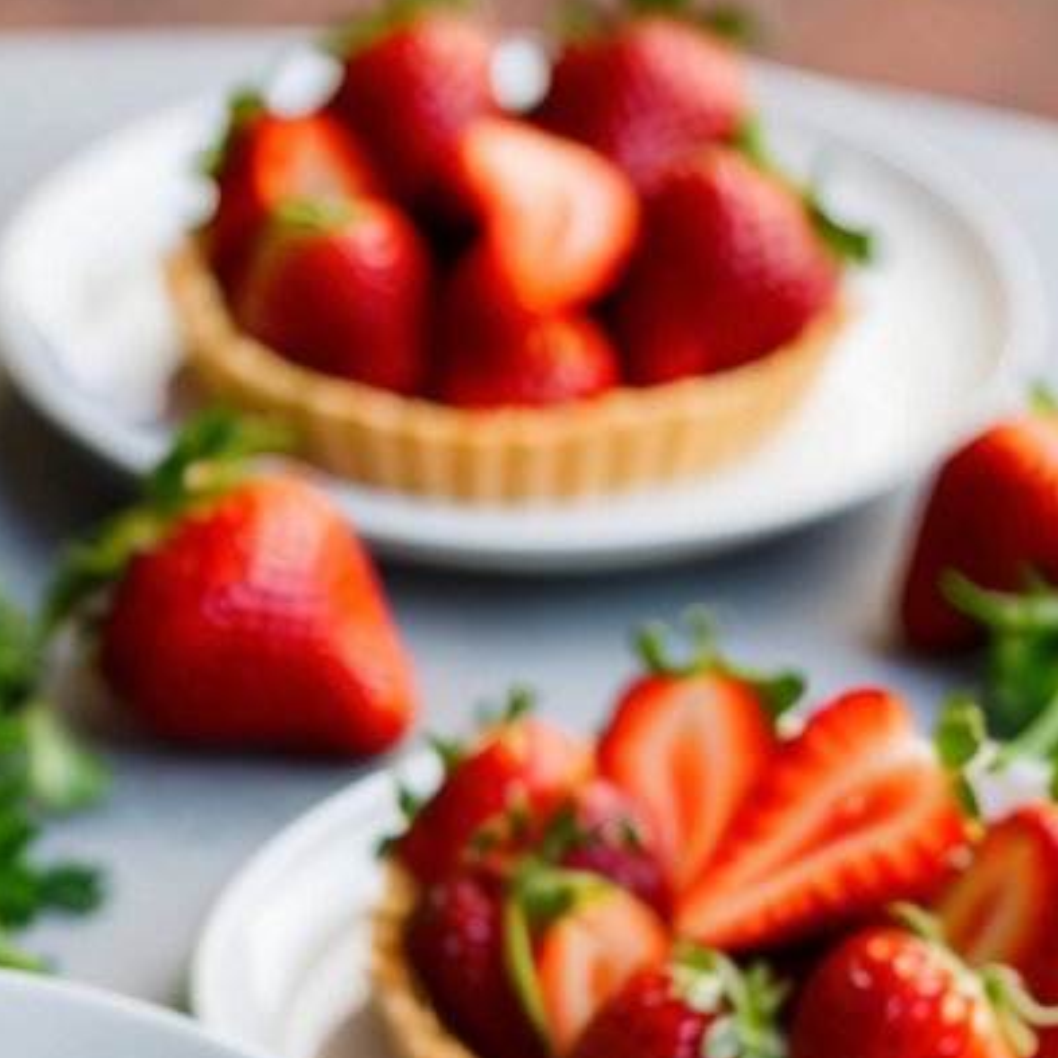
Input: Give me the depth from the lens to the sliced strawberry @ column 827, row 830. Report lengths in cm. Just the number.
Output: 78.7
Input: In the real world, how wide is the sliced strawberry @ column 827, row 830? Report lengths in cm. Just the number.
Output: 2.6
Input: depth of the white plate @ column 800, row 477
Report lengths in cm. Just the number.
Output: 95.7
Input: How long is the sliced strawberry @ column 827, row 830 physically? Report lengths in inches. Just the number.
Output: 1.7
